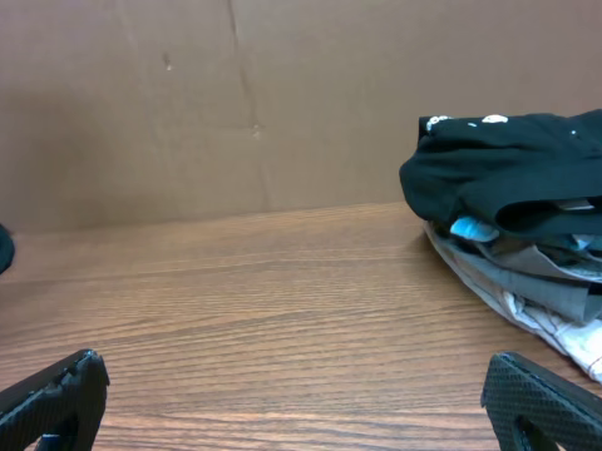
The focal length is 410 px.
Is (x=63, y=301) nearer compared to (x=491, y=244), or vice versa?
(x=491, y=244)

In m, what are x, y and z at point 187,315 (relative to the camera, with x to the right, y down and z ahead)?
(-0.121, 0.096, 0.433)

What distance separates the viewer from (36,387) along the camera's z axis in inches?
2.81

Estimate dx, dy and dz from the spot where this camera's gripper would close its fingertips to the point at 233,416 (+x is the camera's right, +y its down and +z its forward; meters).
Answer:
(-0.050, 0.112, 0.214)

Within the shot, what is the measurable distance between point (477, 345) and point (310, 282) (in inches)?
7.21

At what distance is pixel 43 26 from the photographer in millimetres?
528

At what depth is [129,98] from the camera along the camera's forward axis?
571mm

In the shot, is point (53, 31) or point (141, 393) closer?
point (141, 393)

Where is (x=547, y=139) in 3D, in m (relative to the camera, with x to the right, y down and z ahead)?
(0.224, -0.078, 0.369)

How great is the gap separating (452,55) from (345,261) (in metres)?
0.299

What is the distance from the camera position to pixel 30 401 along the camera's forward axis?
2.70 inches

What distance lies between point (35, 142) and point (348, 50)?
486 mm

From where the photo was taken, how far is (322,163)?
1.987 ft

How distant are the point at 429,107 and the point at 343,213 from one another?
0.629 ft

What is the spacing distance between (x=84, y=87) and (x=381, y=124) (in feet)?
1.387

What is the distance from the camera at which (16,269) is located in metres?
0.578

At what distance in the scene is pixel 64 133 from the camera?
60.3 cm

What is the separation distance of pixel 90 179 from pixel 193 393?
1.464ft

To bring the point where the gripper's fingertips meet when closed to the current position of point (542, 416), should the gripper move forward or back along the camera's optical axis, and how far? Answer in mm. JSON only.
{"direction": "back", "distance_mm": 19}

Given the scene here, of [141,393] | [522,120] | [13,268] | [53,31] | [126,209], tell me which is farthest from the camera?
[126,209]

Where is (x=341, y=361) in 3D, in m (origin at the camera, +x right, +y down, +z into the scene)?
(0.035, 0.116, 0.347)

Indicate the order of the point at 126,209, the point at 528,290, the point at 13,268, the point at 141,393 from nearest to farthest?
the point at 528,290, the point at 141,393, the point at 13,268, the point at 126,209

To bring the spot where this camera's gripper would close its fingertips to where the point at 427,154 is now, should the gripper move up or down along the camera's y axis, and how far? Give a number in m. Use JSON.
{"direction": "up", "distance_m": 0.107}

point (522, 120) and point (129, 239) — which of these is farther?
point (129, 239)

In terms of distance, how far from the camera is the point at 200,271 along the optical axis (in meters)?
0.513

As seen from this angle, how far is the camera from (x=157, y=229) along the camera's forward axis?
64.3cm

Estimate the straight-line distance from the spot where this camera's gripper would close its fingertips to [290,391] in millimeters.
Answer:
250
